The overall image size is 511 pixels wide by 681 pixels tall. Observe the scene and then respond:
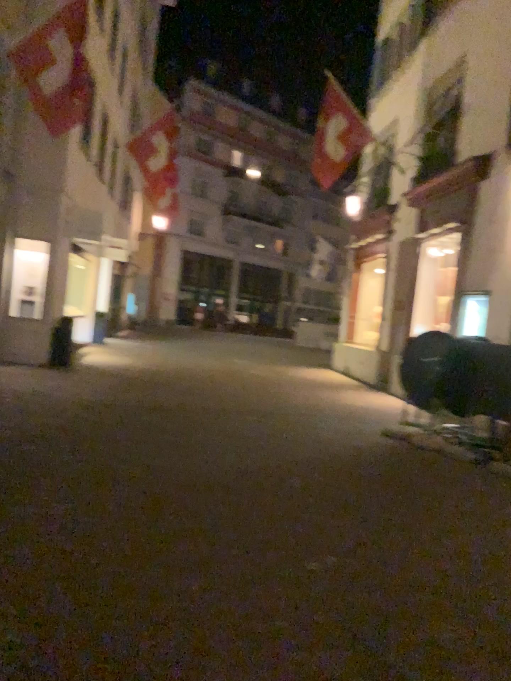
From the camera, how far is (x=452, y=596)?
3.06m

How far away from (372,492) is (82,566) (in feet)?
7.70

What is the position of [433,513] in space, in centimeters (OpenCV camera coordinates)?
(132, 133, 422)

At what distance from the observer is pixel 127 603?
282 cm

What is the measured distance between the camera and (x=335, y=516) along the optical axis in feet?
13.3

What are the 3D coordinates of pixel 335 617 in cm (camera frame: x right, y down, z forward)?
(40, 139, 281)

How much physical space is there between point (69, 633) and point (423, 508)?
8.95 ft

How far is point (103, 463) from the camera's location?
16.2ft

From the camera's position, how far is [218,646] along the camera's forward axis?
99.7 inches

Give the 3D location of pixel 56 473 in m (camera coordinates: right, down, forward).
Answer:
(-1.61, 1.14, 4.63)

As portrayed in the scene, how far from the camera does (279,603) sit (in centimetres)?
290

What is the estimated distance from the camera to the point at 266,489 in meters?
4.50

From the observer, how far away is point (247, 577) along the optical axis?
314 cm

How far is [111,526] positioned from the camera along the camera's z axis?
3.70 metres

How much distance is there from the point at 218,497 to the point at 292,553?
985 millimetres
